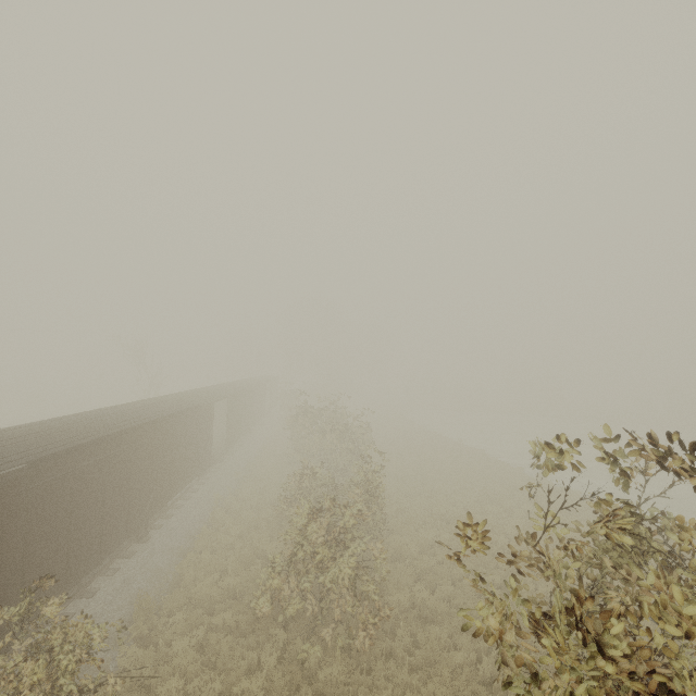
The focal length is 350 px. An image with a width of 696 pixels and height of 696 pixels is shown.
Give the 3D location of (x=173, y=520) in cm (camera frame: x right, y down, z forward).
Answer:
(-764, 754, 1523)

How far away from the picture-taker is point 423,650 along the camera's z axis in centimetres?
910

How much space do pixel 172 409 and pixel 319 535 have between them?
922 centimetres

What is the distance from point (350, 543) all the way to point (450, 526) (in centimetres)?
797

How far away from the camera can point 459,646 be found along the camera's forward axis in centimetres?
932

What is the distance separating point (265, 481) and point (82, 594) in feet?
38.6

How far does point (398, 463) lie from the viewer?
26172mm

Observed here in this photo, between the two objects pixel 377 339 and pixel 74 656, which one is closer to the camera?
pixel 74 656

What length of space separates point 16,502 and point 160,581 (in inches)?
243

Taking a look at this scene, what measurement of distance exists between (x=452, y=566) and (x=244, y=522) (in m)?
9.27

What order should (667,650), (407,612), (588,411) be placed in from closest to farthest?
1. (667,650)
2. (407,612)
3. (588,411)

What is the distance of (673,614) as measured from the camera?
333 cm

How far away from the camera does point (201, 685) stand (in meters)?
8.29

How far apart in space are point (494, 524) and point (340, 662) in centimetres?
1046

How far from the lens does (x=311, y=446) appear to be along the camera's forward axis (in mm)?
22719

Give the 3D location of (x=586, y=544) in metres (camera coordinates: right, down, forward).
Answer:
(2.22, 1.83, 3.24)

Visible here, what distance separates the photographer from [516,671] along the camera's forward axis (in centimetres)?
299

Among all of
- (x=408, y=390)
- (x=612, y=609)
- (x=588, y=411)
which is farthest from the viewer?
(x=408, y=390)

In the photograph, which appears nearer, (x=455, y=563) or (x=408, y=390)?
(x=455, y=563)

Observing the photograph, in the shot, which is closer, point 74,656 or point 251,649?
point 74,656

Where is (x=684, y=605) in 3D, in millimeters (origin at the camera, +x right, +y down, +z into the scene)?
(3172, 2424, 3279)

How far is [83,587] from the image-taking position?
34.4 ft
